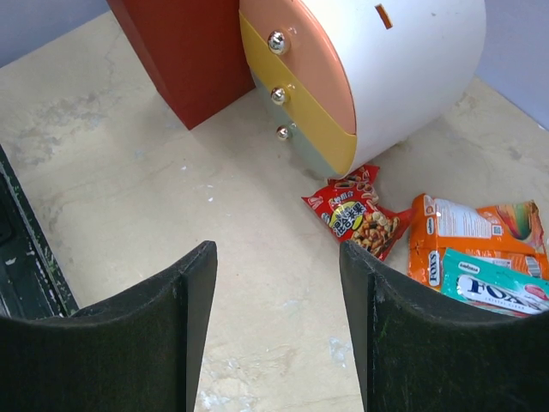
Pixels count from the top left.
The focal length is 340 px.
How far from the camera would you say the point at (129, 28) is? 401 millimeters
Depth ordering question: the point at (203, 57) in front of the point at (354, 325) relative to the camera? no
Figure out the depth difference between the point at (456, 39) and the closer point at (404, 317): 245 millimeters
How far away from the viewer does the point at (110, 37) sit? 641 millimeters
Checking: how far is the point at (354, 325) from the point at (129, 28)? 435 millimeters
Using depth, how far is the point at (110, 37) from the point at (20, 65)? 175 millimeters
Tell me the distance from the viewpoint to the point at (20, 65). 630 millimeters
